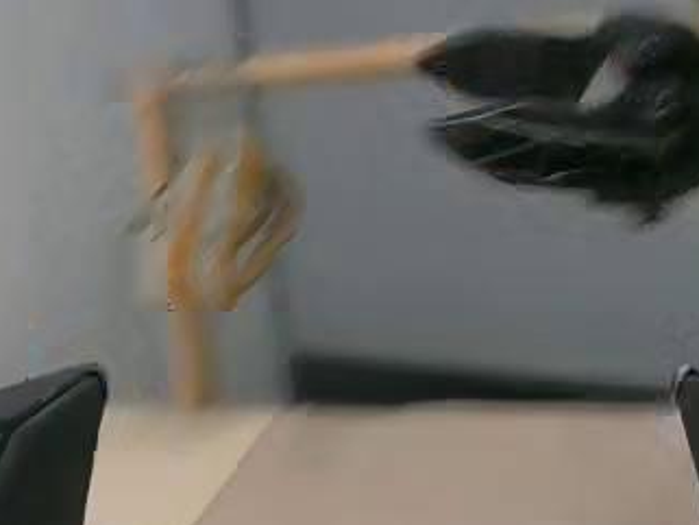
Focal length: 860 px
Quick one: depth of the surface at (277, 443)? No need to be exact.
75cm.
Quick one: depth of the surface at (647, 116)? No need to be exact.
33cm.
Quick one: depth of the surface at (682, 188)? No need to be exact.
34cm.
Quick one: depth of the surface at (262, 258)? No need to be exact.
82cm.
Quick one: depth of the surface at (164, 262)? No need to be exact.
70cm.
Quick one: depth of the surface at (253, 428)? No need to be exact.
79cm.
